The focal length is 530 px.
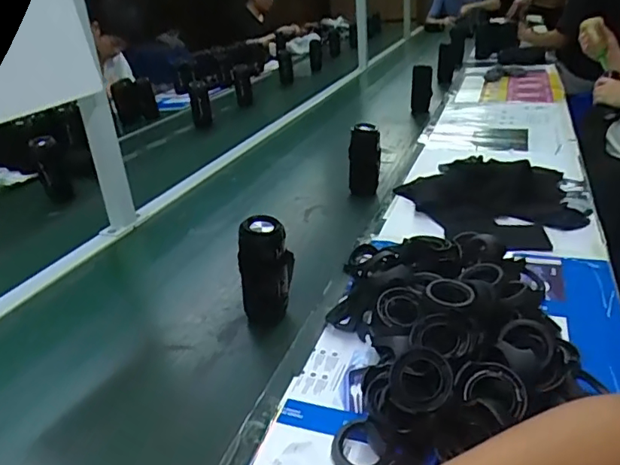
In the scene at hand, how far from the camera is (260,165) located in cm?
145.1

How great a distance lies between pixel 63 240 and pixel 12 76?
48.0cm

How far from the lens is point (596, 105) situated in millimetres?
1508

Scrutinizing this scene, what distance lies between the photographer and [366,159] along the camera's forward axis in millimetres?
1159

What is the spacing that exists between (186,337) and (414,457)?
0.380 meters

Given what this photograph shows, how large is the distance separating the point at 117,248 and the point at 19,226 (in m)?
0.394

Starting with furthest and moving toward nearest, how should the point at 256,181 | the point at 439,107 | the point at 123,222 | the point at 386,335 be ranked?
the point at 439,107
the point at 256,181
the point at 123,222
the point at 386,335

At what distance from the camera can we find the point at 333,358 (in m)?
0.674

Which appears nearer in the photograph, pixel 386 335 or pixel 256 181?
pixel 386 335

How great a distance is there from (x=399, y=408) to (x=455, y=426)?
0.179ft

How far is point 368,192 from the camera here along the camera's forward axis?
47.92 inches

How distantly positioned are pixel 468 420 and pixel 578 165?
909 mm

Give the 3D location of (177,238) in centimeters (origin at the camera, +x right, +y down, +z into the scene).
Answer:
(-27.7, 1.2, 111.3)

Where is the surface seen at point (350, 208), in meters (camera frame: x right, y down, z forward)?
(0.092, -0.054, 1.218)

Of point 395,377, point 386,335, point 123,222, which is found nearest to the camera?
point 395,377

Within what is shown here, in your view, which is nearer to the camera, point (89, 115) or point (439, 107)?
point (89, 115)

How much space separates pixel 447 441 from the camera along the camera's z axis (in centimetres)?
50.3

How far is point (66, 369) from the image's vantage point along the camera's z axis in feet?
2.918

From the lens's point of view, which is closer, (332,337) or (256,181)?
(332,337)

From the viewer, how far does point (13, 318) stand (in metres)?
0.874

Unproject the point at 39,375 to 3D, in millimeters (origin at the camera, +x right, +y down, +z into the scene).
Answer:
(-435, 229, 858)

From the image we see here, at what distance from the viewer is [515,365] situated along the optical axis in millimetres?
539

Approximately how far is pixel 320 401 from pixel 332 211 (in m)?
0.636
